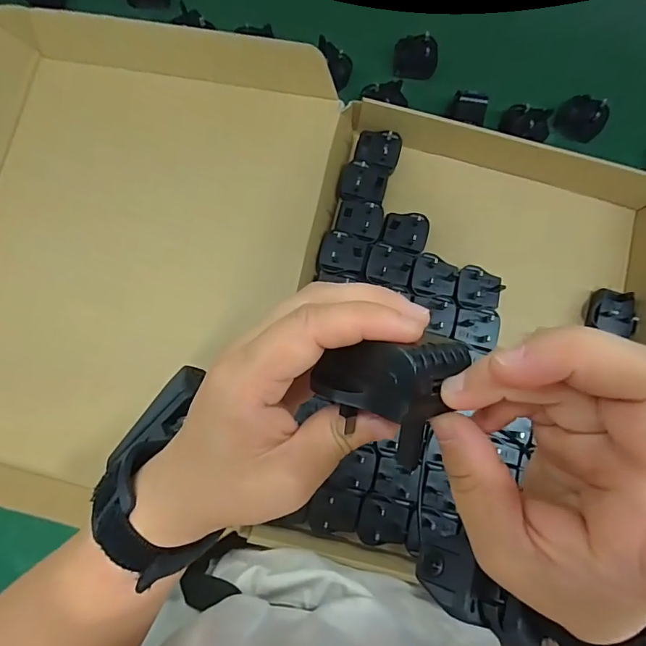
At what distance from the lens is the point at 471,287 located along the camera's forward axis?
47.4cm

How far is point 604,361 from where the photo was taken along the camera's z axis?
11.3cm

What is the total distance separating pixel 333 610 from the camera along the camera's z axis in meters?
0.270

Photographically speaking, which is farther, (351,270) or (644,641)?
(351,270)

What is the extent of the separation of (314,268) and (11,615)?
14.16 inches

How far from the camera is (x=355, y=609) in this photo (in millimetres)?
273

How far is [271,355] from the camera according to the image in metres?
0.147

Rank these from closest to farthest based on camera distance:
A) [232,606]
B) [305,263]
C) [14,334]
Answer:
[232,606]
[305,263]
[14,334]

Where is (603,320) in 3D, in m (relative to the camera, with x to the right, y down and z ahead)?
(0.304, -0.003, 0.475)

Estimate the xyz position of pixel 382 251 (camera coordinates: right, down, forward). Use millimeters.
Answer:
(64, -77, 475)

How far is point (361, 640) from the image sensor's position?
24.6cm

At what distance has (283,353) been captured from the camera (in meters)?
0.146

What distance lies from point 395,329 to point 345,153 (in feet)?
1.330

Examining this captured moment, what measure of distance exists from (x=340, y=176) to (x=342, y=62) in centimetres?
14.4

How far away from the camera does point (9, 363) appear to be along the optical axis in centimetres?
50.8

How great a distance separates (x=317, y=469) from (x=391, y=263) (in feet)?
1.107

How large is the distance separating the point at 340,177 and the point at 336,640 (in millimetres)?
424

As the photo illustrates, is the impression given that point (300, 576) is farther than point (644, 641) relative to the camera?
Yes

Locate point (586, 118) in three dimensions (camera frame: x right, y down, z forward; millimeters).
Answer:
(318, -246, 528)

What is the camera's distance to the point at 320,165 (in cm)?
45.8

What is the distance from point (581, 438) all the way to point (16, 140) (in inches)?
23.25

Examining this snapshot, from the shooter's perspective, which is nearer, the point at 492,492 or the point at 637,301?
the point at 492,492

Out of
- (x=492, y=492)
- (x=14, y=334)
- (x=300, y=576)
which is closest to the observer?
(x=492, y=492)
